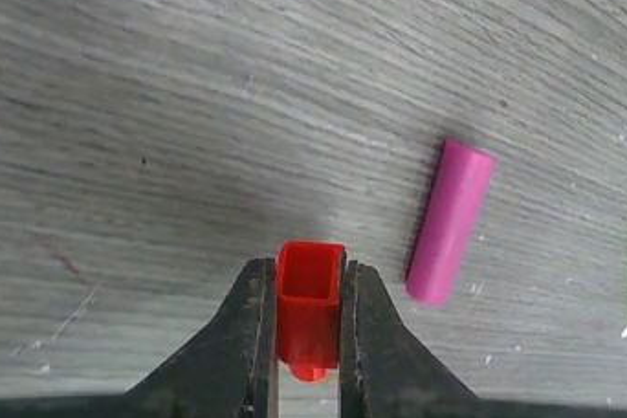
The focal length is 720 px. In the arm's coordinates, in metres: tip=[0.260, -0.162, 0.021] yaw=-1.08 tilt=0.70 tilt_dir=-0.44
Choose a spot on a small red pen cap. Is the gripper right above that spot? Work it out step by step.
Small red pen cap: pixel (314, 301)
Spot straight below the gripper: (278, 255)
Offset right in the image ≈ -0.010 m, ignoring height (the point only appears right of the landing spot because of the viewpoint)
Offset up in the image ≈ 0.010 m, ignoring height (the point only appears below the landing spot because of the viewpoint)
Image right, in the arm's axes = (cos(yaw), sin(yaw)) = (cos(-1.08), sin(-1.08)) = (0.471, -0.882)
Image up, in the arm's axes = (-sin(yaw), cos(yaw)) = (0.882, 0.471)
Move = offset right · image right + offset up · image up = -0.010 · (0.471, -0.882) + 0.010 · (0.882, 0.471) = (0.004, 0.014) m
New position = tip + move = (0.260, -0.162) + (0.004, 0.014) = (0.264, -0.148) m
Length of the move = √(0.004² + 0.014²) = 0.015 m
Lined up (within 0.02 m)? 0.015 < 0.02, so yes
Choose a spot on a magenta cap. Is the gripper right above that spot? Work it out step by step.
Magenta cap: pixel (450, 222)
Spot straight below the gripper: (278, 255)
Offset right in the image ≈ 0.041 m
Offset up in the image ≈ 0.001 m
Image right, in the arm's axes = (cos(yaw), sin(yaw)) = (cos(-1.08), sin(-1.08)) = (0.471, -0.882)
Image up, in the arm's axes = (-sin(yaw), cos(yaw)) = (0.882, 0.471)
Move = offset right · image right + offset up · image up = 0.041 · (0.471, -0.882) + 0.001 · (0.882, 0.471) = (0.020, -0.036) m
New position = tip + move = (0.260, -0.162) + (0.020, -0.036) = (0.280, -0.198) m
Length of the move = √(0.020² + (-0.036)²) = 0.041 m
Lined up (within 0.02 m)? 0.041 ≥ 0.02, so no
